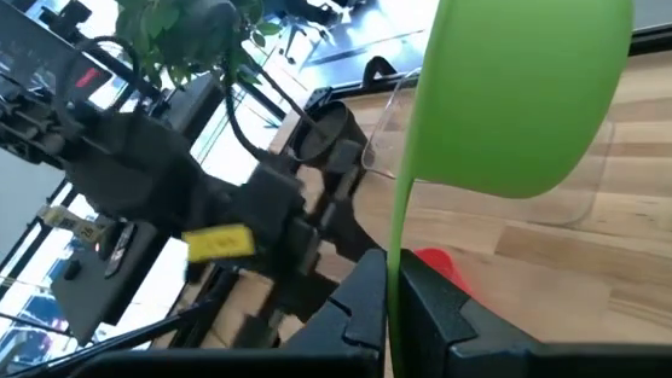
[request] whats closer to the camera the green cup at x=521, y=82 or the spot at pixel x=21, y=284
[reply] The green cup at x=521, y=82
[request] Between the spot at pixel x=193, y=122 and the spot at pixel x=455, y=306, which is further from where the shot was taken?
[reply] The spot at pixel x=193, y=122
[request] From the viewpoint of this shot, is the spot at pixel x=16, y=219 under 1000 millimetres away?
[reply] No
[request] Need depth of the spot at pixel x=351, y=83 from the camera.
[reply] About 838 millimetres
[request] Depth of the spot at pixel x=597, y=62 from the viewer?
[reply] About 89 millimetres
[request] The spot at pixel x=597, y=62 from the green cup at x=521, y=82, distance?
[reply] About 18 millimetres
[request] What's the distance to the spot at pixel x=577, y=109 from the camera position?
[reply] About 93 millimetres
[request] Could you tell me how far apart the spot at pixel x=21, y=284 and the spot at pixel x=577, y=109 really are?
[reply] About 3395 millimetres
